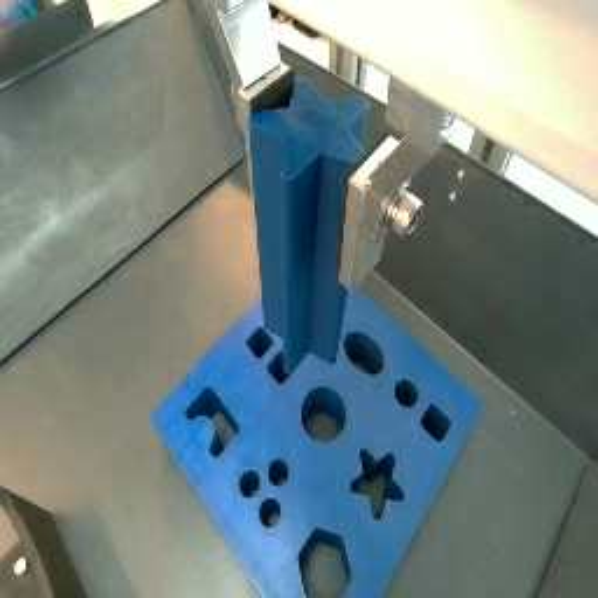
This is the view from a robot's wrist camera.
Input: From where this photo was taken, how far away is the surface at x=244, y=321 (cm)? Use a full sentence.
Output: The z-distance from the camera to the surface at x=244, y=321 is 39.6cm.
Input: From where this photo was taken, how far away is the surface at x=442, y=433 (cm)? Use a full sentence.
Output: The z-distance from the camera to the surface at x=442, y=433 is 35.2cm.
Input: From where this photo was taken, how far away is the surface at x=89, y=209 (cm)? Use a full sentence.
Output: The z-distance from the camera to the surface at x=89, y=209 is 48.3cm.
Input: From where this photo was taken, how far away is the surface at x=33, y=269 (cm)? Use a full sentence.
Output: The z-distance from the camera to the surface at x=33, y=269 is 45.5cm.
